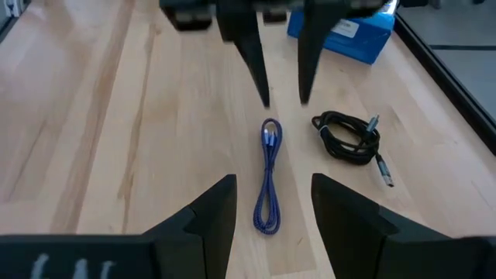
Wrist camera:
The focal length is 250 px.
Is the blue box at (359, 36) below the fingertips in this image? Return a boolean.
false
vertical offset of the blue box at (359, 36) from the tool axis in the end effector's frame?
2.9 inches up
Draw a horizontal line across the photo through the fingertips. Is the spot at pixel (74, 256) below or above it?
below
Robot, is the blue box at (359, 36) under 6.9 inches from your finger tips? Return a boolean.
false
